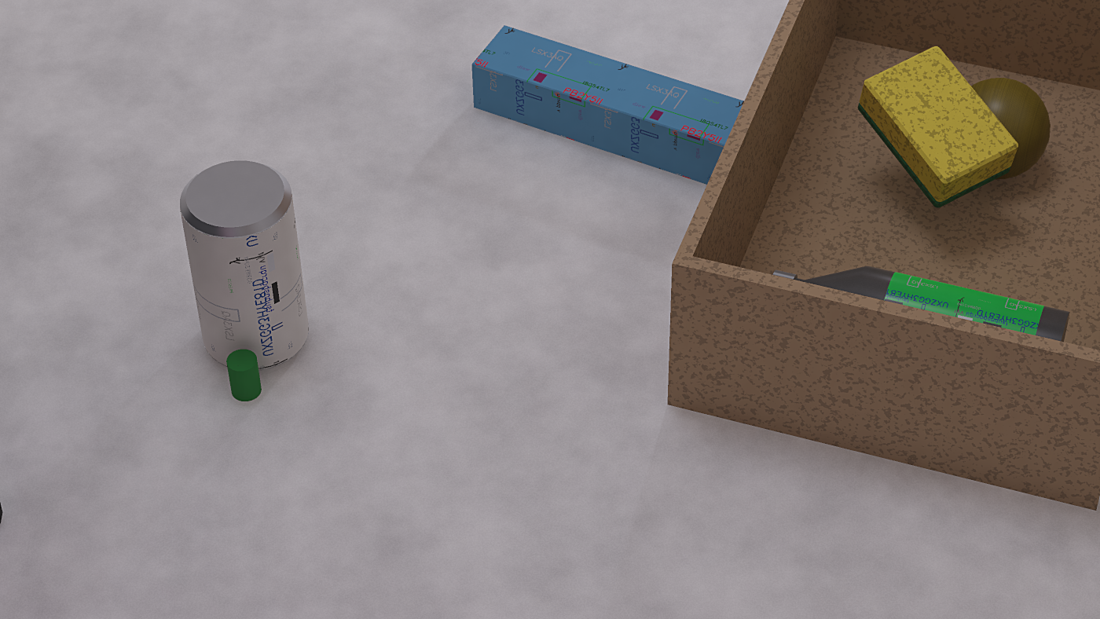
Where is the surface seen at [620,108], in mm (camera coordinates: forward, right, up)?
(1551, 47, 133)

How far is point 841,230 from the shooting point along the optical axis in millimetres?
1521

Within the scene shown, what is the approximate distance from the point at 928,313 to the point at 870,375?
59 millimetres

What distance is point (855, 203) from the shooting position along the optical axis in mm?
1538

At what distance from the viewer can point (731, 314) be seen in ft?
4.420

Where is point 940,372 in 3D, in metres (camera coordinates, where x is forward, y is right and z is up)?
(1.323, 0.220, -0.036)

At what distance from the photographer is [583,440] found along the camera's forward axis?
1.401 meters

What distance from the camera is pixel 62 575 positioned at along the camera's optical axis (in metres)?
1.335

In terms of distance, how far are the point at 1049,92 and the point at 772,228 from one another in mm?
240

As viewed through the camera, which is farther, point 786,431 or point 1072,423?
point 786,431

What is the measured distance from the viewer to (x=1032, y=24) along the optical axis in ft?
5.235

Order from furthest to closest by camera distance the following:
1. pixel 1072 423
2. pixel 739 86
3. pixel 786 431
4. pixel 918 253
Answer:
pixel 739 86 → pixel 918 253 → pixel 786 431 → pixel 1072 423

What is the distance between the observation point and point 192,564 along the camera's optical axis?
1340 mm

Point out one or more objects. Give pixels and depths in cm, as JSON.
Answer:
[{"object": "box", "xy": [603, 103], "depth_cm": 155.6}, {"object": "cap", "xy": [243, 375], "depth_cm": 141.0}]

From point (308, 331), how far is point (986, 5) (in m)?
0.518

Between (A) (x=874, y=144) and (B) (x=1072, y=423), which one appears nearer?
(B) (x=1072, y=423)

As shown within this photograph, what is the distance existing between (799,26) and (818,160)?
4.15 inches

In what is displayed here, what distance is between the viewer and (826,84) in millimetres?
1623
